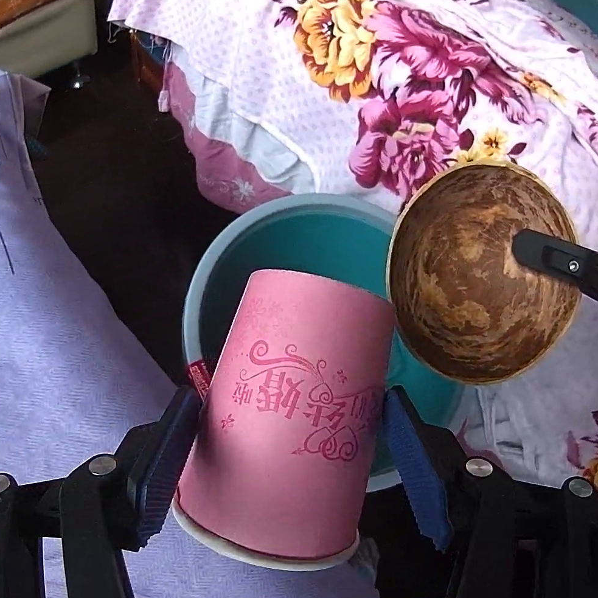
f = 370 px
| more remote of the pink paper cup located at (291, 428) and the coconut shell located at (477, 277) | the coconut shell |
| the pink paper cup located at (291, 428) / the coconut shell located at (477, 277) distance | 131 mm |
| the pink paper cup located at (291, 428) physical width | 54 mm |
